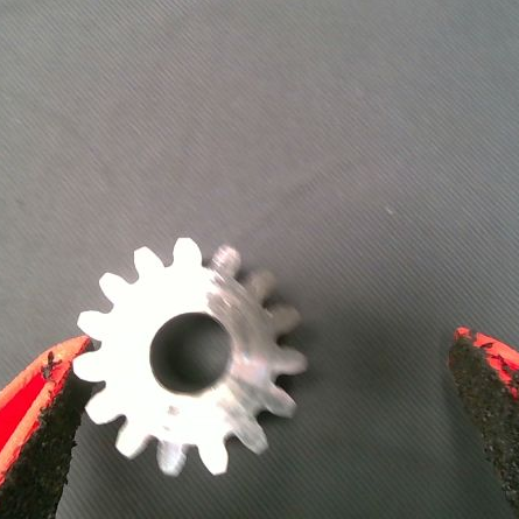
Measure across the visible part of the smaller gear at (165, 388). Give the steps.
Actual size ≈ 3.6 cm
Endpoints: (120, 453), (242, 281)
Size in pixels = √((242 - 120)² + (453 - 281)²) = 211 px
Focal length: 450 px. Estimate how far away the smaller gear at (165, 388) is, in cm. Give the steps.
Depth = focal length · actual size / size in pixels = 450 · 3.6 / 211 = 7.7 cm
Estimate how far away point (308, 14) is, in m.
0.114
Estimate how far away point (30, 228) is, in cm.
10.9
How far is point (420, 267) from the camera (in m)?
0.106
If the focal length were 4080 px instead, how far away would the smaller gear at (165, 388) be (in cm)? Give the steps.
Depth = focal length · actual size / size in pixels = 4080 · 3.6 / 211 = 69.6 cm
